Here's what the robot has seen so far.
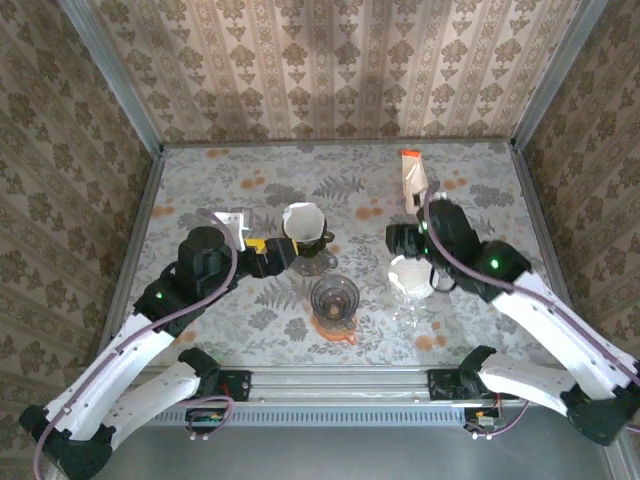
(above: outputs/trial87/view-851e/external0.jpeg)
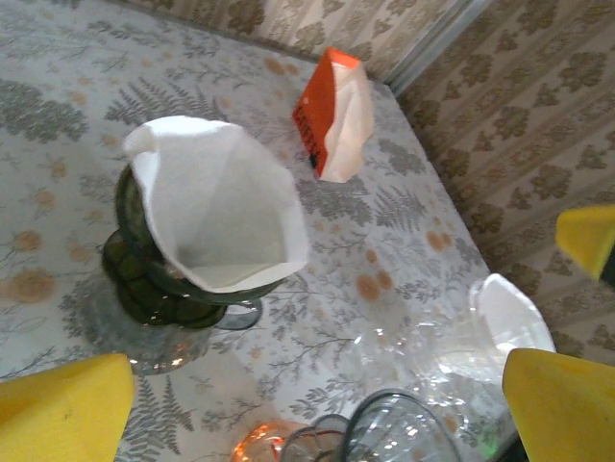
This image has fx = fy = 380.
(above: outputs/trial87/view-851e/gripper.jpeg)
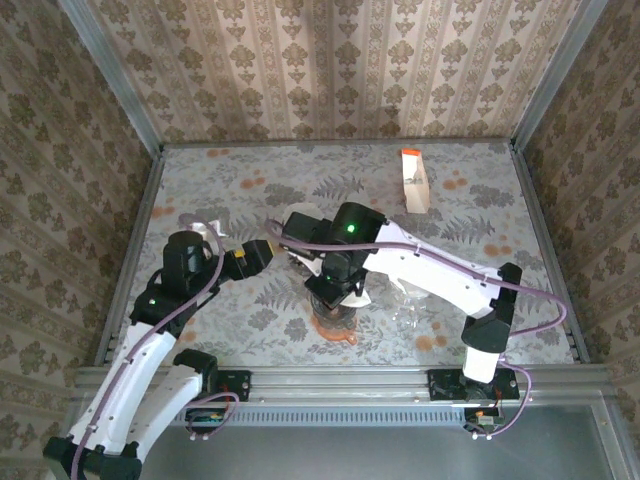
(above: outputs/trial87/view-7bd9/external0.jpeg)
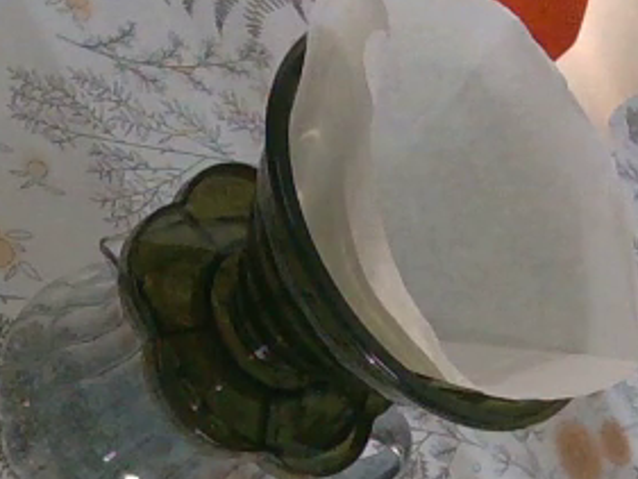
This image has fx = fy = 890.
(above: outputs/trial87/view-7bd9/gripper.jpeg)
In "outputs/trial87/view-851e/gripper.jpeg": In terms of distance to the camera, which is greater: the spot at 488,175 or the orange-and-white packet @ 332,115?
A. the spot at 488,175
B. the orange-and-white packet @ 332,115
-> A. the spot at 488,175
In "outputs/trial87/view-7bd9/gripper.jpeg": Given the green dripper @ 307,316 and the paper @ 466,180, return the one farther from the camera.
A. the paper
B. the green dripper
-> A. the paper
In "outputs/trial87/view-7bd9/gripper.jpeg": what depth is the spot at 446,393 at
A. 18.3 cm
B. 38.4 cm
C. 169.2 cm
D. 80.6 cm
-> A. 18.3 cm
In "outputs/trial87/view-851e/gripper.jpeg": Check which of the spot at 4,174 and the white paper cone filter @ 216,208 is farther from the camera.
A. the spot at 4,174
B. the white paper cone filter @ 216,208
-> A. the spot at 4,174
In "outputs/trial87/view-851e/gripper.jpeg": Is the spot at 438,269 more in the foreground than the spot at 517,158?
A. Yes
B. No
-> A. Yes
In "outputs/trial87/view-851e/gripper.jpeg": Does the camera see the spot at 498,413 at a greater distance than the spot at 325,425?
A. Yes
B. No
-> A. Yes
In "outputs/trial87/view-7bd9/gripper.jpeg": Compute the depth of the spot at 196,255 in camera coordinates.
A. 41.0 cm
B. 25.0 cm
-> B. 25.0 cm
